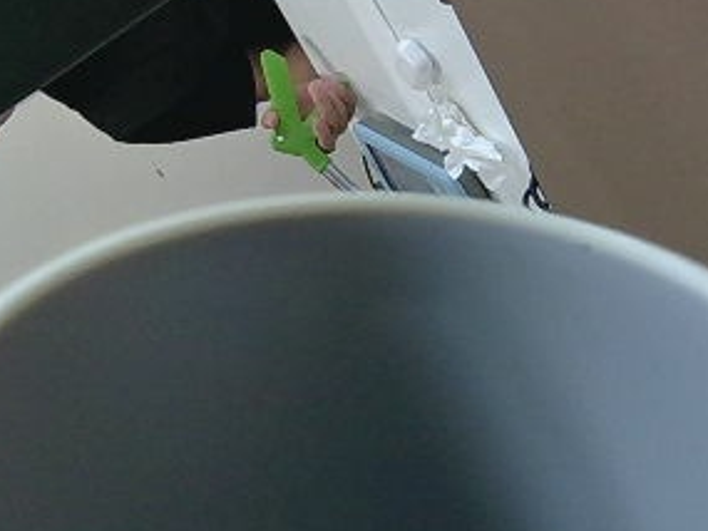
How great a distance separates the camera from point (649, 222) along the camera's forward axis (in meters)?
0.719

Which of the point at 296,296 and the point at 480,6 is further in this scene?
the point at 480,6

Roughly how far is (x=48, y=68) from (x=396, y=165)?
0.730 meters

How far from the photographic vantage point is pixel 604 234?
0.137 metres

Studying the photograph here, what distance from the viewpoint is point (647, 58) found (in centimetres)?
59.0

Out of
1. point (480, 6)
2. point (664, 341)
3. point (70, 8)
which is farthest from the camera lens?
point (480, 6)

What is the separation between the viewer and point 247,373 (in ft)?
0.489

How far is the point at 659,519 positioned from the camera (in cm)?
13.9

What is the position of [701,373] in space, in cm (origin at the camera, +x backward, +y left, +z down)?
(-13.1, -3.8, 1.2)

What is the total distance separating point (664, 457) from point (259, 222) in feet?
0.179

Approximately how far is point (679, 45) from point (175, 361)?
1.527ft

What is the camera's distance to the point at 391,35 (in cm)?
117.7

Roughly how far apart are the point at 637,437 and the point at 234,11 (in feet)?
4.820

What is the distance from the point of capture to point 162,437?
14.4 cm

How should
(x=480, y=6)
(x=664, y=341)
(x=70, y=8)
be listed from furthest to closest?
(x=480, y=6)
(x=70, y=8)
(x=664, y=341)

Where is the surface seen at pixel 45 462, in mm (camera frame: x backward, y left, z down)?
(-130, 35, 22)

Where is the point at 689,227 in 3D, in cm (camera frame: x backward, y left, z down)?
(-68.0, -19.2, -2.3)

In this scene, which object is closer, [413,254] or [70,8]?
[413,254]

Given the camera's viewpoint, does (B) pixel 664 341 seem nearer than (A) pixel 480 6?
Yes

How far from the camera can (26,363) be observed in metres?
0.129

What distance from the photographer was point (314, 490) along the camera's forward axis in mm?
158

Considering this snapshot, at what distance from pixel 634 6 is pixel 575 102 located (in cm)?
12.9
